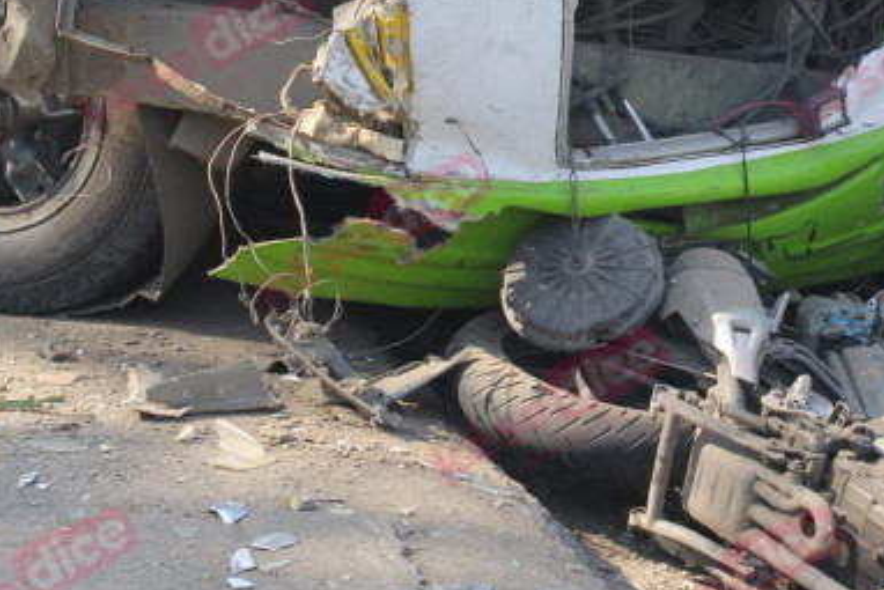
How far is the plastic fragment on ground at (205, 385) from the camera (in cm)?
405.9
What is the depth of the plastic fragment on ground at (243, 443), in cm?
382.0
